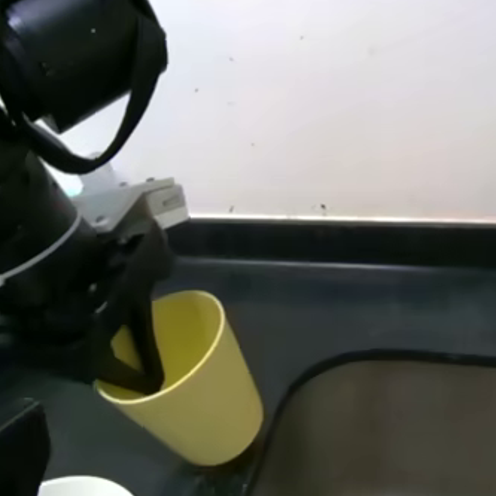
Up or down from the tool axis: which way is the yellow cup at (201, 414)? The gripper should go down.
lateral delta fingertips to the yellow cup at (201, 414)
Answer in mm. Should be 44 mm to the left.
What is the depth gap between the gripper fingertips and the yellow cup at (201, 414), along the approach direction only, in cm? About 11.1 cm.
